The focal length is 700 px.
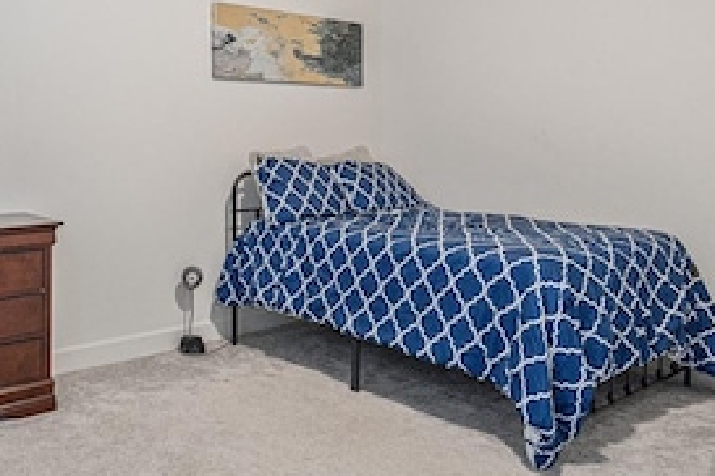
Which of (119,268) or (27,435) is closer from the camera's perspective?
(27,435)

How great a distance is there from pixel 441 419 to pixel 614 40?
2.30m

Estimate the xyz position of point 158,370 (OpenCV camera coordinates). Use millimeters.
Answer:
(-1033, 666, 3542)

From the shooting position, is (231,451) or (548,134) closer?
(231,451)

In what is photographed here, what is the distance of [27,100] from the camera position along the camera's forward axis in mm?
3150

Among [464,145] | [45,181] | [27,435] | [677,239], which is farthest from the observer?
[464,145]

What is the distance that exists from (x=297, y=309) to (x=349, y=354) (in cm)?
60

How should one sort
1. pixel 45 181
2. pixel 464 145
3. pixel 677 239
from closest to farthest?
pixel 45 181 < pixel 677 239 < pixel 464 145

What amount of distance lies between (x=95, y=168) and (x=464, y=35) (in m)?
2.56

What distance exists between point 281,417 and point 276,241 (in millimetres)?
1028

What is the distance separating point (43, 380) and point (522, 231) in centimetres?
239

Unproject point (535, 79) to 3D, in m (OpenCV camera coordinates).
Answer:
(1.03, -0.97, 4.37)

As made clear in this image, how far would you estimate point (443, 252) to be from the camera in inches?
122

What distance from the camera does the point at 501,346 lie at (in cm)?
284

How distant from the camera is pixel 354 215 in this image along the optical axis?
4.18 meters

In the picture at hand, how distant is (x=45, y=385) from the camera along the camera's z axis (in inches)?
114

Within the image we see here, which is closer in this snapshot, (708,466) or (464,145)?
(708,466)

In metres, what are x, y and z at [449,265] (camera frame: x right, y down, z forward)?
(0.35, 0.10, 3.05)

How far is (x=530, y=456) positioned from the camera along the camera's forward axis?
8.93 feet

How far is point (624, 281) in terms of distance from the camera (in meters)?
3.13

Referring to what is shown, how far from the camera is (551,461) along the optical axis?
269cm

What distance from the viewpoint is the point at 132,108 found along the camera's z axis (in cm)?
359

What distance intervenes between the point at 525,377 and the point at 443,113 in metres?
2.48
